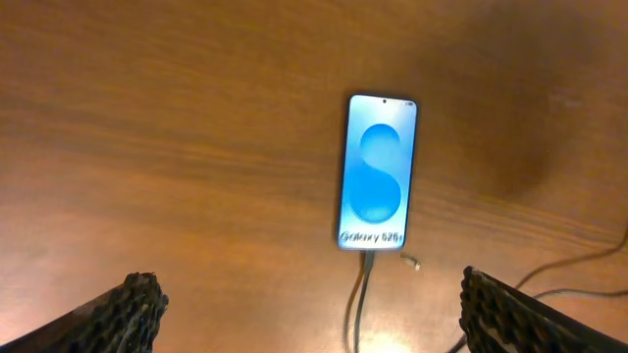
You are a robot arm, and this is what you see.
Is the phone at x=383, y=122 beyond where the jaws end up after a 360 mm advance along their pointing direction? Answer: no
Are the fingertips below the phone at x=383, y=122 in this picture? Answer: yes
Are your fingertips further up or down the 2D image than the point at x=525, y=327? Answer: up
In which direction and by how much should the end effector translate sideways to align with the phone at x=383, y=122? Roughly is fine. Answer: 7 cm to the right
